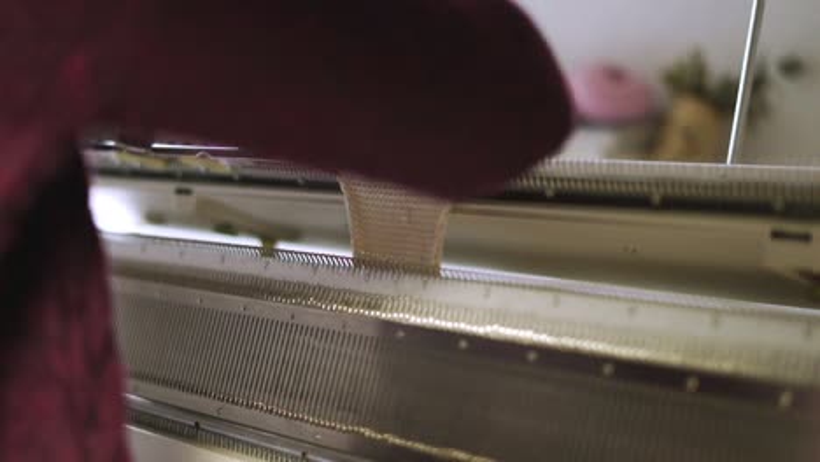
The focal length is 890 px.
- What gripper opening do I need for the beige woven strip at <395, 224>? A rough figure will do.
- Around 6 cm
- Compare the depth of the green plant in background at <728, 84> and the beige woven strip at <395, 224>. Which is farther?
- The green plant in background
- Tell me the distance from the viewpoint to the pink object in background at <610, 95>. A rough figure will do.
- Around 131 cm
